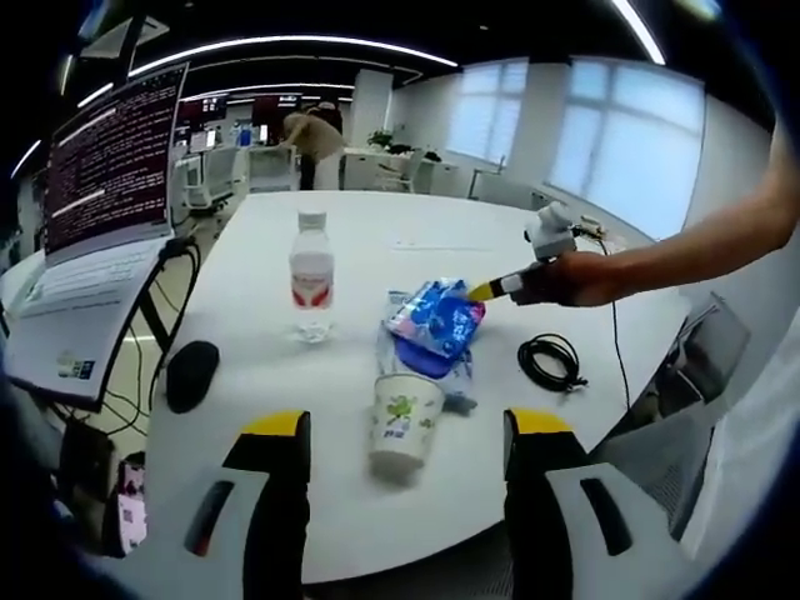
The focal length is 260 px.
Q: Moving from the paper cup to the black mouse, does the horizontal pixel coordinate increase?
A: no
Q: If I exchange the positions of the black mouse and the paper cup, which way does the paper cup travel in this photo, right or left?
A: left
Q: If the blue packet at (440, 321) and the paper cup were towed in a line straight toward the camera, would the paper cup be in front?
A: yes
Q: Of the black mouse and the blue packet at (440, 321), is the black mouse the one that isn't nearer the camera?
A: no
